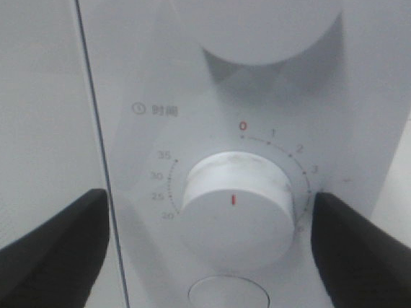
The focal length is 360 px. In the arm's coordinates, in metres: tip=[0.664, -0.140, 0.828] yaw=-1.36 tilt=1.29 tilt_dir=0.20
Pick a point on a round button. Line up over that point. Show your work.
Round button: pixel (229, 295)
Going straight down, the gripper lands at: (215, 216)
Gap right in the image ≈ 0.008 m
Gap up in the image ≈ 0.001 m
Image right, in the arm's axes = (cos(yaw), sin(yaw)) = (cos(-1.36), sin(-1.36)) = (0.209, -0.978)
Image up, in the arm's axes = (-sin(yaw), cos(yaw)) = (0.978, 0.209)
Move = gap right · image right + gap up · image up = 0.008 · (0.209, -0.978) + 0.001 · (0.978, 0.209) = (0.003, -0.008) m
Target = tip + move = (0.664, -0.140) + (0.003, -0.008) = (0.667, -0.148) m
Distance to move = √(0.003² + (-0.008)²) = 0.009 m
Lined up before moving (within 0.02 m)? 0.009 < 0.02, so yes
